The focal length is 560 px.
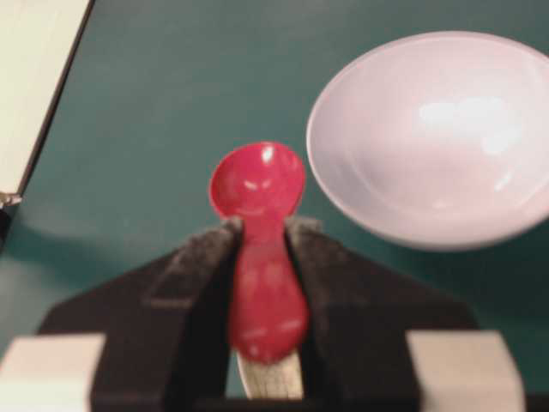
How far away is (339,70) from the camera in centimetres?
44.8

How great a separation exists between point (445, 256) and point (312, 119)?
0.379ft

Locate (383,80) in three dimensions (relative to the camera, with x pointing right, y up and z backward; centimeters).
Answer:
(7.4, 8.8, -36.6)

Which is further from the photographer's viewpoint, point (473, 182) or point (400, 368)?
point (473, 182)

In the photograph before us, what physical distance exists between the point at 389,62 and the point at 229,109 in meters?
0.144

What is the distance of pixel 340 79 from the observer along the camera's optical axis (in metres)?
0.349

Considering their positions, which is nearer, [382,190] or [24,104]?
[382,190]

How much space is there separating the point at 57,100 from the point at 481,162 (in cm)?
36.7

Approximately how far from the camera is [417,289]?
9.6 cm

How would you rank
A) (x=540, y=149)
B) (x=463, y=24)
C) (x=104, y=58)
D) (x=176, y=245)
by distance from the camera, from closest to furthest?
(x=540, y=149)
(x=176, y=245)
(x=463, y=24)
(x=104, y=58)

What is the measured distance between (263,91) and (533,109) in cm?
20.6

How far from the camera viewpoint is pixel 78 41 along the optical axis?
1.797 ft

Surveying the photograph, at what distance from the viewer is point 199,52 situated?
0.499m

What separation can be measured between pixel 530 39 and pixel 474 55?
106 millimetres

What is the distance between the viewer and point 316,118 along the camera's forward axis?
0.334m

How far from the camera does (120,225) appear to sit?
1.334 ft

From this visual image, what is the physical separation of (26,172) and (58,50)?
153mm

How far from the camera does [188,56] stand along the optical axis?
49.9 cm

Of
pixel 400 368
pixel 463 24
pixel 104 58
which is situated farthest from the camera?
pixel 104 58

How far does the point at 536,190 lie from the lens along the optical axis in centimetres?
30.9

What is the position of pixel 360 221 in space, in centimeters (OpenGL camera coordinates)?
(4.6, -0.4, -28.5)

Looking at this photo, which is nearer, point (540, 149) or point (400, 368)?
point (400, 368)

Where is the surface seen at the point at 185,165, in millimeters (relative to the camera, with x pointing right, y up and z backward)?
(-65, 37, -427)
